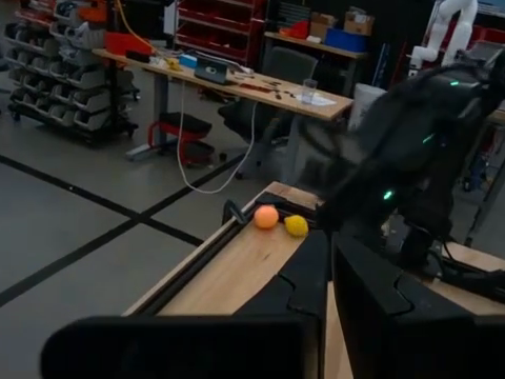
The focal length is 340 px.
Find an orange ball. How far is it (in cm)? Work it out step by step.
Location: (266, 217)
Edges: (253, 217), (279, 217)
Apparent size = 279 - 253 = 26 px
Real size ≈ 5.7 cm
Depth = focal length * real size / apparent size = 340 * 5.7 / 26 = 74.5 cm
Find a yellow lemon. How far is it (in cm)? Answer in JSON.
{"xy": [296, 225], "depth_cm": 74.9}
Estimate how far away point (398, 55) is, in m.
4.264
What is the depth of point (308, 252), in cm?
9.0
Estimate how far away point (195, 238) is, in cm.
202.0
